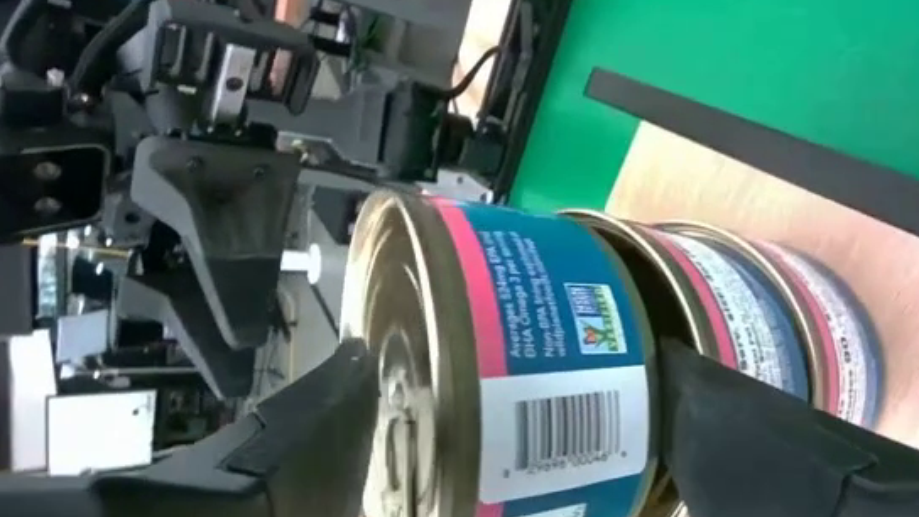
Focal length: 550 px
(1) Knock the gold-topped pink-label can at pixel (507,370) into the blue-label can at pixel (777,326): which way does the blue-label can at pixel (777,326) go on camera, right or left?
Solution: Right.
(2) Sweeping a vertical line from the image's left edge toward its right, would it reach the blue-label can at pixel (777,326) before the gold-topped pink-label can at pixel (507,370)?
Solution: No.
